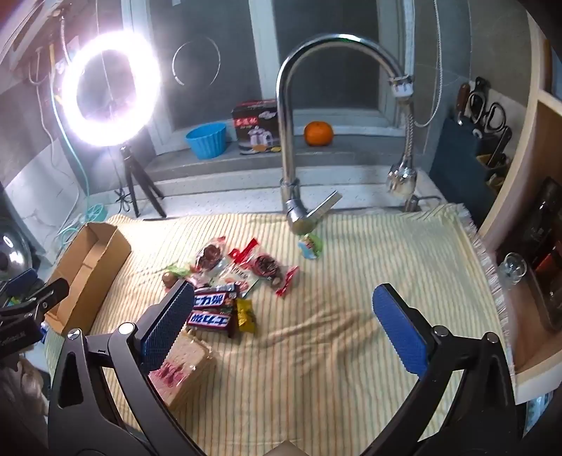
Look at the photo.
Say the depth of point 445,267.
27.5 centimeters

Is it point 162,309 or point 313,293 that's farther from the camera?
point 313,293

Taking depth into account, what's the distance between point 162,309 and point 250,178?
47.5 centimeters

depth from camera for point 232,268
31.8 centimeters

